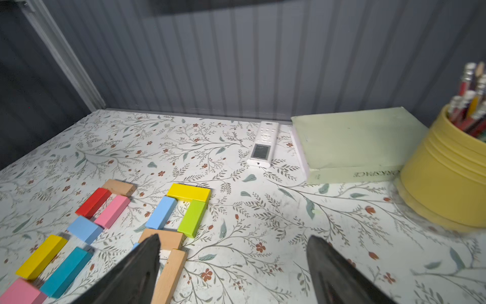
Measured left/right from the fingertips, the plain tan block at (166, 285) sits 0.101 metres left.
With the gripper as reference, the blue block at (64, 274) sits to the left.
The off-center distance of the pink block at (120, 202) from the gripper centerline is 0.241 metres left.
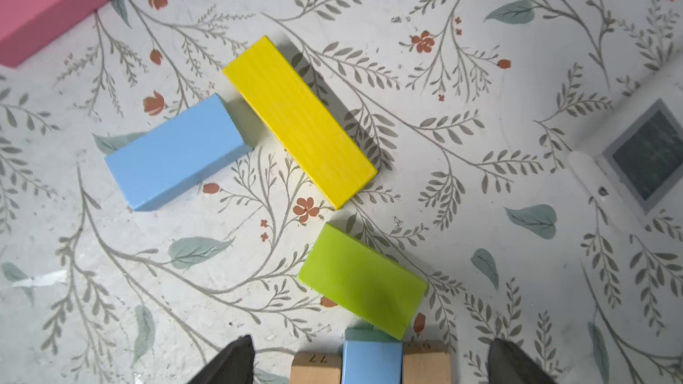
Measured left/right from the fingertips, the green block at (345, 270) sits 0.016 metres left.
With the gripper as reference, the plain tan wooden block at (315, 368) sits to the left.
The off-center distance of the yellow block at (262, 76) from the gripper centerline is 0.060 metres left.
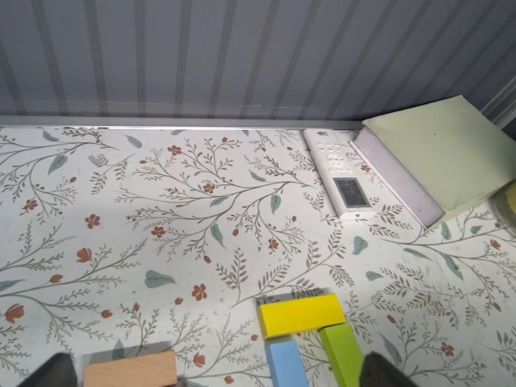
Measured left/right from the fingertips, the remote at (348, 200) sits 0.180 metres right.
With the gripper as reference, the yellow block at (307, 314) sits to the right.
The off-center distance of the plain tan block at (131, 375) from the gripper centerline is 0.071 metres left.
